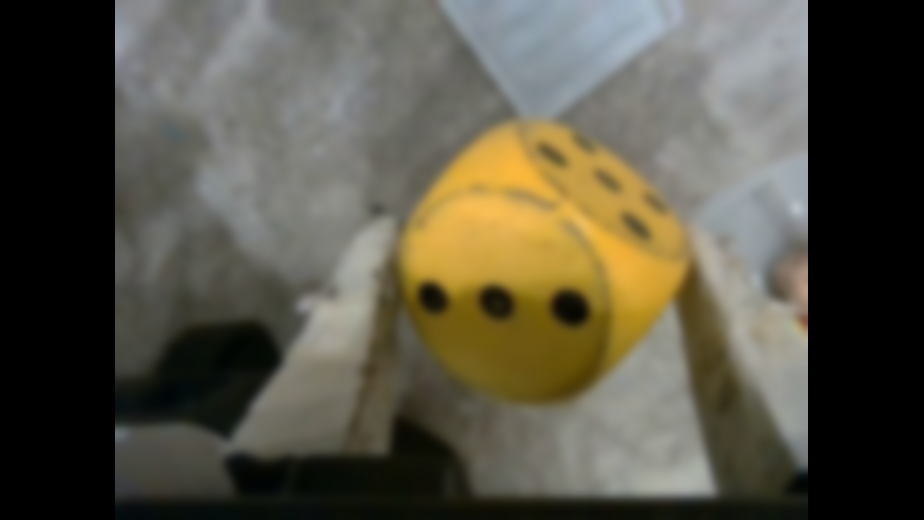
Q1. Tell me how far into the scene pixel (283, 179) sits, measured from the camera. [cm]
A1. 52.1cm from the camera.

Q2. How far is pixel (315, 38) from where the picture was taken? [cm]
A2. It's about 48.7cm away.

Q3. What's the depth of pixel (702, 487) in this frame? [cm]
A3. The depth is 51.9cm.

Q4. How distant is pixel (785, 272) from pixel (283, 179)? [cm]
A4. ~53.2cm

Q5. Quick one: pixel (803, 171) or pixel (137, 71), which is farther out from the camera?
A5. Pixel (137, 71) is further away.

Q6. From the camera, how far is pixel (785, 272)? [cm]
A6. Somewhere near 43.4cm.

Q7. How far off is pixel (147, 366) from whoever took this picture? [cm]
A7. It's roughly 59.0cm from the lens.

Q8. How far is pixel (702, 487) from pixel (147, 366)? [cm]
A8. My estimate is 68.1cm.

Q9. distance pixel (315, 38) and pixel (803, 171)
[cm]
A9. It comes to 49.0cm.

